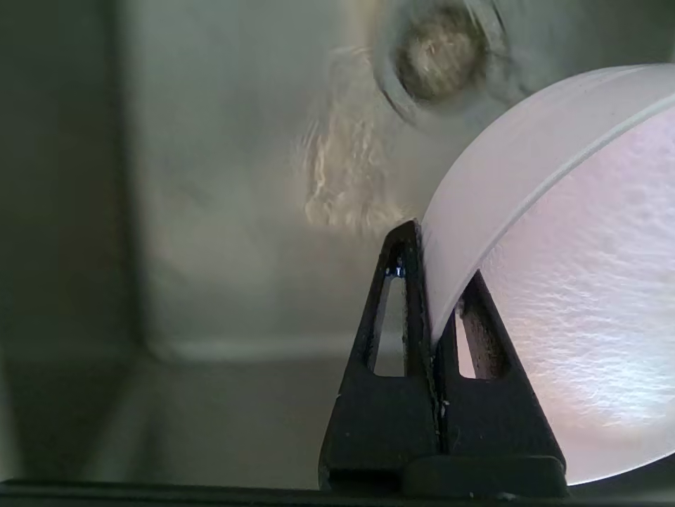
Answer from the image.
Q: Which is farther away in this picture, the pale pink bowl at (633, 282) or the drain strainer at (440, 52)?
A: The more distant is the drain strainer.
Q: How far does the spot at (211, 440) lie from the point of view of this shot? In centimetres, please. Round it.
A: The camera is 35 centimetres from the spot at (211, 440).
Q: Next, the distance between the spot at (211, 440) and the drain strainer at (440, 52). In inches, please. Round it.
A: Close to 14 inches.
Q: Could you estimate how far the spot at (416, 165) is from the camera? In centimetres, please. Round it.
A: I'd say 40 centimetres.
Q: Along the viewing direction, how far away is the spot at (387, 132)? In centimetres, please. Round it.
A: Its depth is about 39 centimetres.
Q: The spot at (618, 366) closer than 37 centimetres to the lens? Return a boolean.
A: True
